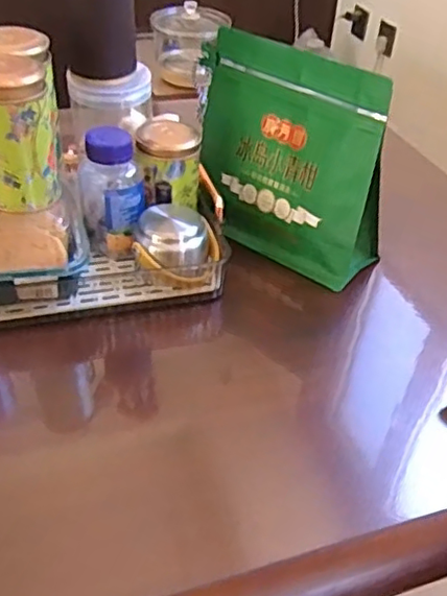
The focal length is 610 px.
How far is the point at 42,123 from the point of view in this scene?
0.54 m

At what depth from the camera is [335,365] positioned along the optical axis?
2.53m

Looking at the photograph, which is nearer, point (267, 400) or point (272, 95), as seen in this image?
point (272, 95)

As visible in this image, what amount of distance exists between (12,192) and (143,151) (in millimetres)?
153

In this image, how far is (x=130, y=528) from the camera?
2.31 meters

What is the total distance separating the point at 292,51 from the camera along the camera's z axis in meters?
0.66

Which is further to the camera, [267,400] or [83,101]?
[267,400]

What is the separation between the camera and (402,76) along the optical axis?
6.554ft

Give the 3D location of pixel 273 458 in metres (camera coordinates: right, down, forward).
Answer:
(0.220, 0.715, 2.628)

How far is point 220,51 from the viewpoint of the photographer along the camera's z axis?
70.0 centimetres

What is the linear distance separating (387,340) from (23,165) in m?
2.02

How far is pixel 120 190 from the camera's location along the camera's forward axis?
2.064ft

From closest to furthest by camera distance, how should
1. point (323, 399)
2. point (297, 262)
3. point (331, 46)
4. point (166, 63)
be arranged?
point (297, 262)
point (166, 63)
point (331, 46)
point (323, 399)

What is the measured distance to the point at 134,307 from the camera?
2.058 feet

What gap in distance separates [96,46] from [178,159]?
13.2cm

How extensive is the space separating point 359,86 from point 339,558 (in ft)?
1.42

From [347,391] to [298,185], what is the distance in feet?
6.65

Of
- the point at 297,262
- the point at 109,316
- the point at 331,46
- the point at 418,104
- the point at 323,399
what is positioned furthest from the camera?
the point at 323,399

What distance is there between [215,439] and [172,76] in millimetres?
1830

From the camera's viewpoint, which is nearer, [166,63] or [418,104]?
[166,63]

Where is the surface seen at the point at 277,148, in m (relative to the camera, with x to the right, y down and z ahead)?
(0.058, -0.155, 0.680)

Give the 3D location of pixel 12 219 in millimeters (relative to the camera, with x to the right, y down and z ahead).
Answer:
(-202, -72, 609)

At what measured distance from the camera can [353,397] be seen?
100.57 inches
